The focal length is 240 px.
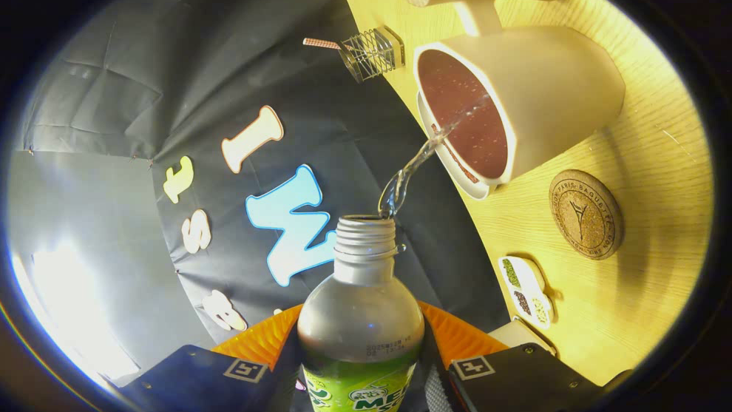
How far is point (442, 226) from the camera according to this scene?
0.584 metres

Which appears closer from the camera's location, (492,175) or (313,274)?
(492,175)

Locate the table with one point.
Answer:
(651,154)

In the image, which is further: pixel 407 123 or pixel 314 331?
pixel 407 123

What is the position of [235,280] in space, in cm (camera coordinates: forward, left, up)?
(76.1, 47.9, -31.5)

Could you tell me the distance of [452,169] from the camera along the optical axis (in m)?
0.405

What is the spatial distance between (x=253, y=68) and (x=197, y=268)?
3.235 feet

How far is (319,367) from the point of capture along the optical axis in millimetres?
91

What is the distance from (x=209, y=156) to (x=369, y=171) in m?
0.685

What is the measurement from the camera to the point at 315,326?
0.095 m

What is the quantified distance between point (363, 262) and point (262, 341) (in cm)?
6.4

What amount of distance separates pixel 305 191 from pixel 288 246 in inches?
7.68

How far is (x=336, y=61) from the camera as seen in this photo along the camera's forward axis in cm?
69.1

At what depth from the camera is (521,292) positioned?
0.306 metres

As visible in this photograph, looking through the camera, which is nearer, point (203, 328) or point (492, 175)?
point (492, 175)

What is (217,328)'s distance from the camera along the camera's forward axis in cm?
81.0

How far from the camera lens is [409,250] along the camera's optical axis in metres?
0.603

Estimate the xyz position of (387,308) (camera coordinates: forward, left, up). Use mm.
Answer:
(97, -9, -51)
